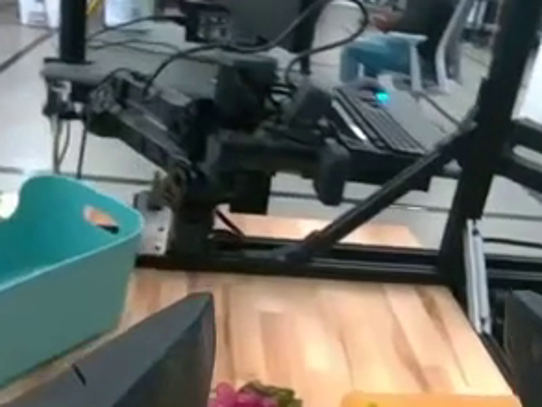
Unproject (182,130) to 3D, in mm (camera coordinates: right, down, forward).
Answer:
(-103, -86, 714)

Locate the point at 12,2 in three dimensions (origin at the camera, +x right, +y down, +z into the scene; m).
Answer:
(-2.580, -2.009, 6.157)

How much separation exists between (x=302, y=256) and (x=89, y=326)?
297 mm

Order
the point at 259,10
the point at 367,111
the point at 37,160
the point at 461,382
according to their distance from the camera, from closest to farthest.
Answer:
the point at 461,382 → the point at 259,10 → the point at 367,111 → the point at 37,160

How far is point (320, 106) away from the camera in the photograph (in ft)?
2.243

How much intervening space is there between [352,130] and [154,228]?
0.454m

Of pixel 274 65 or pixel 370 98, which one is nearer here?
pixel 274 65

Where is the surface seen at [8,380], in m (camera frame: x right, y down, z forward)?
(-0.244, 0.165, 0.572)

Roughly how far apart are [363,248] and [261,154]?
266mm

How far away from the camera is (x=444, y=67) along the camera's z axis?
4.046 m

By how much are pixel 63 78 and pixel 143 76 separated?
0.288 m

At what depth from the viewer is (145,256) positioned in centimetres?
78.3

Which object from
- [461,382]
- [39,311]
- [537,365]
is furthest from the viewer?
[461,382]

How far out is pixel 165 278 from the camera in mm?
774

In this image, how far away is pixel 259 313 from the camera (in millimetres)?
729

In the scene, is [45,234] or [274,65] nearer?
[274,65]

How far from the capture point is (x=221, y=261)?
0.799m

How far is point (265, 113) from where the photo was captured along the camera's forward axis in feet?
2.237

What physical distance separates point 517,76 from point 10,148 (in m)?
3.271

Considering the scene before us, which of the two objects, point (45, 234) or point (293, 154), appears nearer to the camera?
point (293, 154)

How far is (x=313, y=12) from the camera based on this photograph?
2.967 feet

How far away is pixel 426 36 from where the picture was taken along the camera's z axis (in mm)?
4061

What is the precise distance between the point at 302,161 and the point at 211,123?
0.116 metres
